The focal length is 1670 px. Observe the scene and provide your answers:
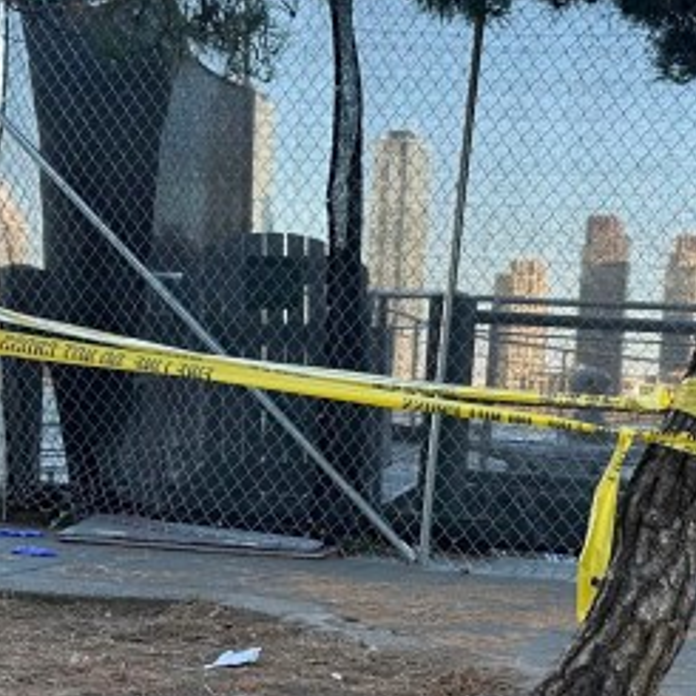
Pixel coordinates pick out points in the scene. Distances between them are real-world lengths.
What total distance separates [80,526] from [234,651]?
334cm

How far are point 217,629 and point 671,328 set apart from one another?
264cm

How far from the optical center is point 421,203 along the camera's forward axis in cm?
834

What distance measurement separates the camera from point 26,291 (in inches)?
355

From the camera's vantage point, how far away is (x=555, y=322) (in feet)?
25.9

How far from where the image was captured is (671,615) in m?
3.60

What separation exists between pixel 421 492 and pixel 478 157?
1669 mm

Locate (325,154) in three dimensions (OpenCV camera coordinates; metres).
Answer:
(-0.10, -0.96, 8.54)

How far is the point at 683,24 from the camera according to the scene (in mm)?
7361

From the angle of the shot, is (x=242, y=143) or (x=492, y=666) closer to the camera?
(x=492, y=666)

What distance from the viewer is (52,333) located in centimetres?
809

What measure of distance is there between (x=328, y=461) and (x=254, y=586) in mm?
1345

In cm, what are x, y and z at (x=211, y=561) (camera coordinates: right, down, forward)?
(-66, 103, 812)

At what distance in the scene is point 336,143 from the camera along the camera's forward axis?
28.0 ft

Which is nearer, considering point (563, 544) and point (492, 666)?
point (492, 666)

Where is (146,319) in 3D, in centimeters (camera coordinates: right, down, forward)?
(-103, -14, 881)

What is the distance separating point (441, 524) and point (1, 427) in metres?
2.54

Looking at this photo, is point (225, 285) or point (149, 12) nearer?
point (149, 12)

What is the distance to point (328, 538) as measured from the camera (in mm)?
8513

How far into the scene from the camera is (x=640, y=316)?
765 centimetres

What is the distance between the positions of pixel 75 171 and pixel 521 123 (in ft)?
7.97

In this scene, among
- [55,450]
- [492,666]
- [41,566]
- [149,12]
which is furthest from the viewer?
[55,450]

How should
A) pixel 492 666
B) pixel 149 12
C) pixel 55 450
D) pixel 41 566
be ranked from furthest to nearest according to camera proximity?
pixel 55 450 → pixel 41 566 → pixel 149 12 → pixel 492 666
